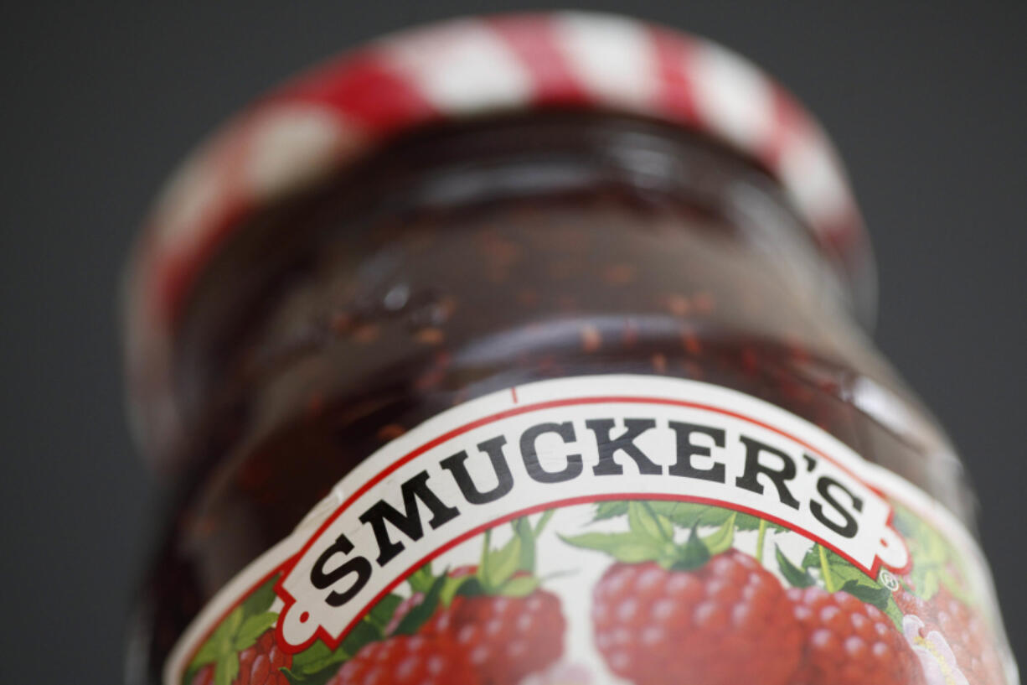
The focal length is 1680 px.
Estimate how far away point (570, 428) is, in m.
0.13
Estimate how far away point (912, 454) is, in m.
0.14
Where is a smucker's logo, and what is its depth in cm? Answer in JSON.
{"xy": [568, 474], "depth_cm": 13.0}
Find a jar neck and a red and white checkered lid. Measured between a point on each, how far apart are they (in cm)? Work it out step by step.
Jar neck: at (508, 184), depth ≈ 16.1 cm
Red and white checkered lid: at (440, 95), depth ≈ 15.9 cm
Difference in the image plane ≈ 1.1 cm
Depth difference = 16.1 − 15.9 = 0.2 cm
Total distance = √(difference in the image plane² + depth difference²) = √(1.1² + 0.2²) = 1.1 cm
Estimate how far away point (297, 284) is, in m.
0.16
